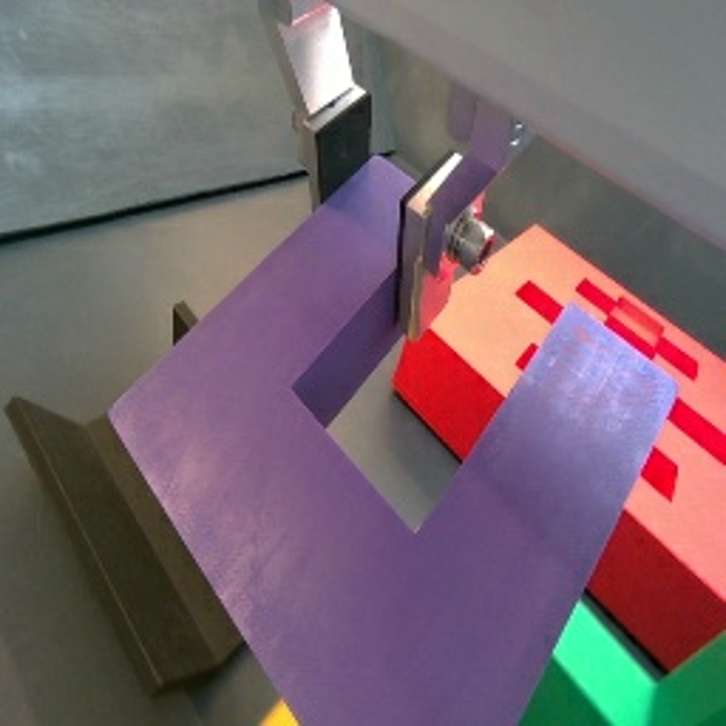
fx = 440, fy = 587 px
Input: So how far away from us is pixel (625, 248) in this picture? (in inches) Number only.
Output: 18.5
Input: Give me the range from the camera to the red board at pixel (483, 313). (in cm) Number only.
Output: 31.5
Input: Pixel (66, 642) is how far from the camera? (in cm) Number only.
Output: 17.8
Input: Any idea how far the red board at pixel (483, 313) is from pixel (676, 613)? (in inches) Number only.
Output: 6.7
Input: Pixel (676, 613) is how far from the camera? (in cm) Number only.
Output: 23.2
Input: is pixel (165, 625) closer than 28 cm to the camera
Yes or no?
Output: Yes
